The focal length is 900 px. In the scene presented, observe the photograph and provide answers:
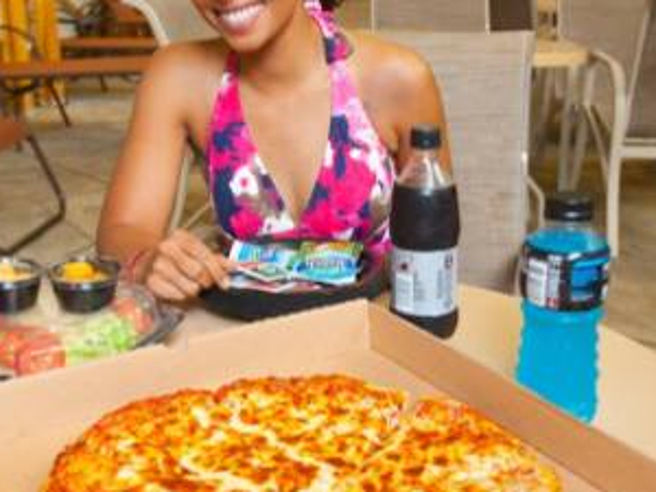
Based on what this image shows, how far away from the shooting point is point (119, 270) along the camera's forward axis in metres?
1.35

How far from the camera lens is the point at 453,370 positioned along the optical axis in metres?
1.04

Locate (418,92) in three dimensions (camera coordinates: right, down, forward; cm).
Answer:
(19, -32, 188)

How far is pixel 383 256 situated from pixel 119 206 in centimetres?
56

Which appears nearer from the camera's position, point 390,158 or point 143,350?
point 143,350

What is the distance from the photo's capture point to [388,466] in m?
0.92

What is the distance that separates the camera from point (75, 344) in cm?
114

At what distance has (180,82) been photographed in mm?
1905

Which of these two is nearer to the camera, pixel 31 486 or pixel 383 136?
pixel 31 486

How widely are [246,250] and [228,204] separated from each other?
473 mm

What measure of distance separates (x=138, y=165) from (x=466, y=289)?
77 cm

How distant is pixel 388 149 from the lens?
1913 millimetres

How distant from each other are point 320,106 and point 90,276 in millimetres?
796

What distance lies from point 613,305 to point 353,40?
1950 millimetres

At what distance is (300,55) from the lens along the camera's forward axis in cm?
186

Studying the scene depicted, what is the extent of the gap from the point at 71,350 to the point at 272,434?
1.02 feet

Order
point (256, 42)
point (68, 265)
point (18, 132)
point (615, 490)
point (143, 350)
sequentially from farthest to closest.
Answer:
point (18, 132), point (256, 42), point (68, 265), point (143, 350), point (615, 490)

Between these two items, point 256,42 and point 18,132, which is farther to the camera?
point 18,132

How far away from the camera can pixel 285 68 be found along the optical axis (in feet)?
6.12

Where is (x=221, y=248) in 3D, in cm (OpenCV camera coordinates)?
(-21, 0, 173)

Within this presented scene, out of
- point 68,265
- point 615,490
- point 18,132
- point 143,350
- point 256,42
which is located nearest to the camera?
point 615,490

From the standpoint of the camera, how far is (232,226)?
74.2 inches

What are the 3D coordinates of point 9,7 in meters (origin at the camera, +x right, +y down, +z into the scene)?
(-2.63, -1.97, 7.33)
